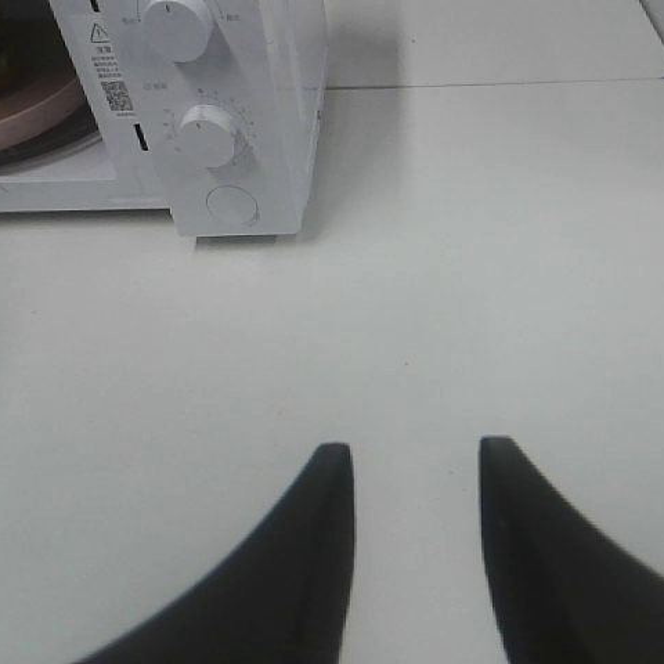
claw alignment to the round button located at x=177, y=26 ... Left: 4.7 in, up: 3.1 in.
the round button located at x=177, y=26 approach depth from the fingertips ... 12.6 in.
